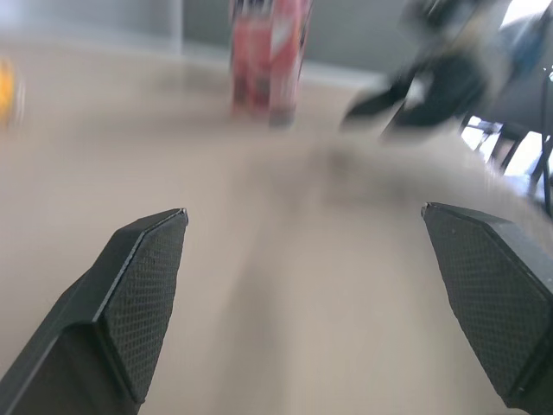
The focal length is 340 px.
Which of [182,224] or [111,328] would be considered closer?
[111,328]

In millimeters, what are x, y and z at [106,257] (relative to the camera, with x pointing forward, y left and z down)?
(67, 34, 10)

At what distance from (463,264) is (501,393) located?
0.027 metres

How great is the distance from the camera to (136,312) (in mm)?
66

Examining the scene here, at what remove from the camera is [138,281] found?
67mm

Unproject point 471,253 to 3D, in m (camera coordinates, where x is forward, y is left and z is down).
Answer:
(0.077, -0.044, 0.011)

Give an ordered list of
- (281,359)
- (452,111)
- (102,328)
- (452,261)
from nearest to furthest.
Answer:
1. (102,328)
2. (452,261)
3. (281,359)
4. (452,111)

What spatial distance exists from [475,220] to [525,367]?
0.030 metres

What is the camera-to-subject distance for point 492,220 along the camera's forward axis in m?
0.075

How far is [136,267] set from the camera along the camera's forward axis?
0.066 meters

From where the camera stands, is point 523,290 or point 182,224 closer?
point 523,290

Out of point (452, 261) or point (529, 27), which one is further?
point (529, 27)

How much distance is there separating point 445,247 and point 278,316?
0.120 metres

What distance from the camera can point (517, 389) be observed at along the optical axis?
63 mm

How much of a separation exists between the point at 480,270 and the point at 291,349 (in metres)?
0.121

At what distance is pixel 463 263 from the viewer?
8.1 centimetres

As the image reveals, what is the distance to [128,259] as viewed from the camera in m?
0.065

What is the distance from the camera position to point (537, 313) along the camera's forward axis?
0.059m

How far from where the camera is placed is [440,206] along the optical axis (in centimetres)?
9.6

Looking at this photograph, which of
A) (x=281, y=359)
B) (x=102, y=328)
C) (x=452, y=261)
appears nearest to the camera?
(x=102, y=328)

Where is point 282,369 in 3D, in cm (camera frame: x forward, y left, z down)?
(16.2, -0.3, 7.8)

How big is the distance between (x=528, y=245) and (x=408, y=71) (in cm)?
28.1

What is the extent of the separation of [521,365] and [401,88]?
29.9 centimetres
